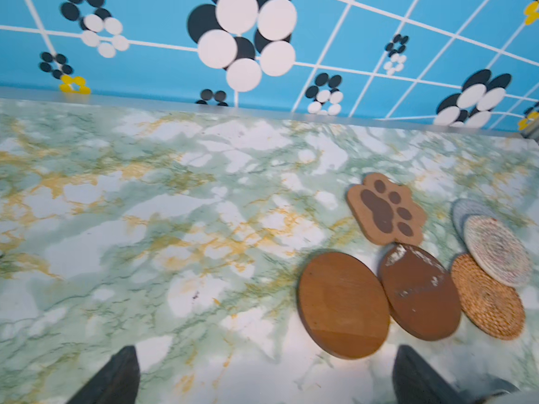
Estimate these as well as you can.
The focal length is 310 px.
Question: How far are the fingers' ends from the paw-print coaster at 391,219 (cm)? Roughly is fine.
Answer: 40

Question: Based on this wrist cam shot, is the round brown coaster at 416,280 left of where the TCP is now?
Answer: No.

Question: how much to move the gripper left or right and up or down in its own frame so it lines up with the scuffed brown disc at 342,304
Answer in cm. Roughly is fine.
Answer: right by 9 and down by 18

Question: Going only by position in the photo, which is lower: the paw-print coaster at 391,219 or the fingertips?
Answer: The fingertips.

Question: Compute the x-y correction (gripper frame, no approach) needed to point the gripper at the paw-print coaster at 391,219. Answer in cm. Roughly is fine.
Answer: right by 19 and down by 16

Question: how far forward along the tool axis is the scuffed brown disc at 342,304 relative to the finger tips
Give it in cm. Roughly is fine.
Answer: 19

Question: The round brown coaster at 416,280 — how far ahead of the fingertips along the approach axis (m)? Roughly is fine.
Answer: 0.23

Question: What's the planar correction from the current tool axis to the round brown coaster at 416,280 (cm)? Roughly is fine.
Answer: right by 20 and down by 19

